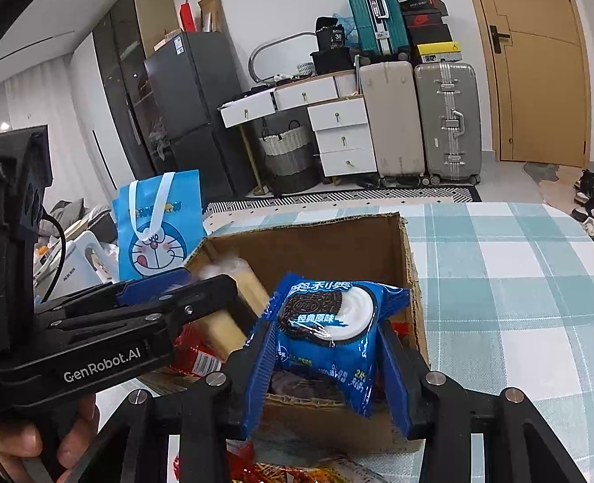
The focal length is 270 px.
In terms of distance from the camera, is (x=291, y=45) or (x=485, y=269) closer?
(x=485, y=269)

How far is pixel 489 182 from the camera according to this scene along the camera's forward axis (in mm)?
1441

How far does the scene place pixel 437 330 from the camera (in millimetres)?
223

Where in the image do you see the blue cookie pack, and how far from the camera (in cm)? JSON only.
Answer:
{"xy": [335, 326], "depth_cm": 10.2}

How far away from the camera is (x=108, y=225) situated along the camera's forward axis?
4.946ft

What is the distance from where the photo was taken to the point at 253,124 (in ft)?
6.87

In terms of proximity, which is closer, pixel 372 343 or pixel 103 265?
pixel 372 343

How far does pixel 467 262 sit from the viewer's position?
28.2 centimetres

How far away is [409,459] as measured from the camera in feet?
0.44

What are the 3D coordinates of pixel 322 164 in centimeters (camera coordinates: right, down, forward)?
(17.5, -55.8, 193.4)

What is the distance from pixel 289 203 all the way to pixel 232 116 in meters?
0.77

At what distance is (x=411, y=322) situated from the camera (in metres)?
0.12

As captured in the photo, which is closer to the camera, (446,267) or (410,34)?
(446,267)

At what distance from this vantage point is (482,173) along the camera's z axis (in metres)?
1.57

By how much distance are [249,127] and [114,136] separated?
173.6cm

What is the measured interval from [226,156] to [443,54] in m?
1.72

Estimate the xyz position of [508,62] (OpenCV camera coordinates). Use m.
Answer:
(1.539, -1.429, 1.258)

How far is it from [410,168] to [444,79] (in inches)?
24.81
